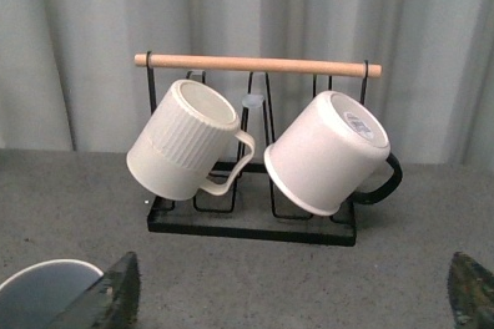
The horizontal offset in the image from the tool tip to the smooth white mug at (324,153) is 6.2 cm right.
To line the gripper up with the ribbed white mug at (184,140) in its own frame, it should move 6.4 cm left and 14.9 cm down.
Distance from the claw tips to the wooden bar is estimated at 42.0 cm.
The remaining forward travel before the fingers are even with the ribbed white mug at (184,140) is 32.6 cm.
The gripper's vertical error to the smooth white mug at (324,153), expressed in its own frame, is 15.1 cm down.
